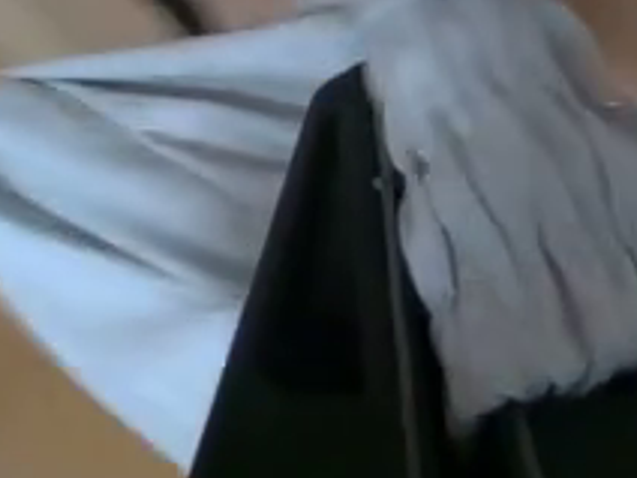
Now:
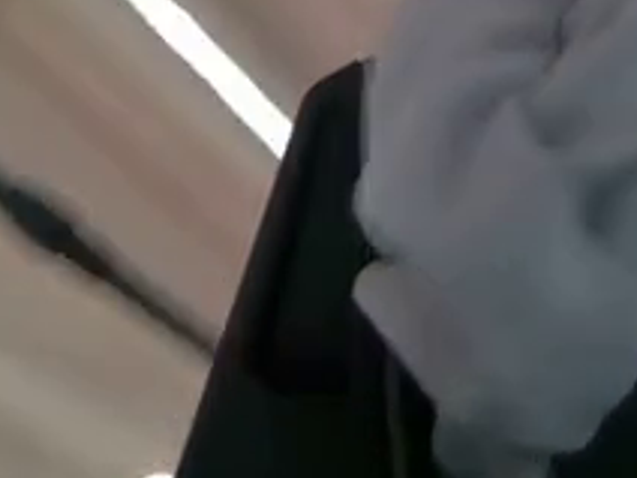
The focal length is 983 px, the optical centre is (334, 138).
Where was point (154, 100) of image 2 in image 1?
out of view
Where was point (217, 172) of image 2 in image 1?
out of view
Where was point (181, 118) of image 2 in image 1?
out of view
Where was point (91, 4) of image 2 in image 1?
out of view
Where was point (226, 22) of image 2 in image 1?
out of view
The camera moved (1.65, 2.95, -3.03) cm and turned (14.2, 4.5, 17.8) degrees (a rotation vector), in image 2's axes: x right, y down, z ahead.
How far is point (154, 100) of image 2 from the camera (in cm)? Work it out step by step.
Same point in image 1: out of view, so can't triangulate
Depth ≈ 91.7 cm
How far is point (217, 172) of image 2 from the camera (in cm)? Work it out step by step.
Same point in image 1: out of view, so can't triangulate
Depth ≈ 100.8 cm
